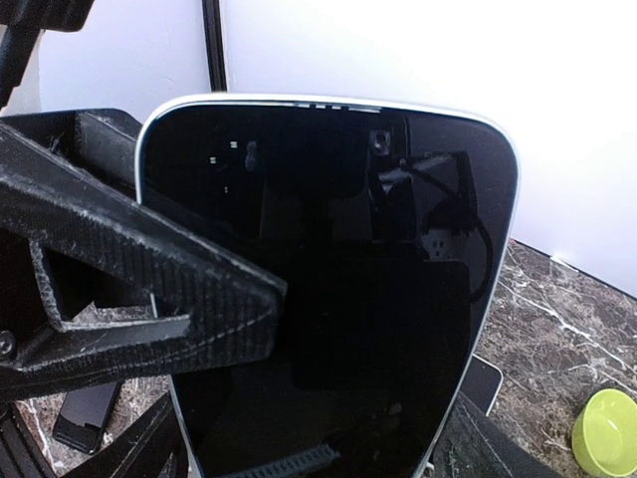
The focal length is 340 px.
Q1. Can you tell how far pixel <212, 376> is from the camera, in cm? Reply in plain English.
A1. Pixel <212, 376> has a depth from the camera of 7.0 centimetres.

Q2. Would pixel <591, 289> be more than 80 centimetres from the camera in this shot? Write 1 for yes and 0 for no.
A2. 0

Q3. What is the depth separation between pixel <217, 410> and pixel <224, 88>, the farther of the two, in cm? Reply in plain English.
A3. Along the optical axis, pixel <224, 88> is offset behind pixel <217, 410> by 72.3 centimetres.

